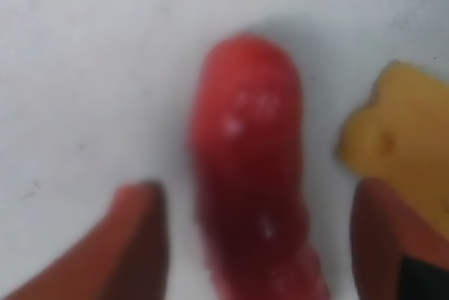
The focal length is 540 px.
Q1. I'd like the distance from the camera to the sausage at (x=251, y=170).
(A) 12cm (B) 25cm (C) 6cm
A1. A

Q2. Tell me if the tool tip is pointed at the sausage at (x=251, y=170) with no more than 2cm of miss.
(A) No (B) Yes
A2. B

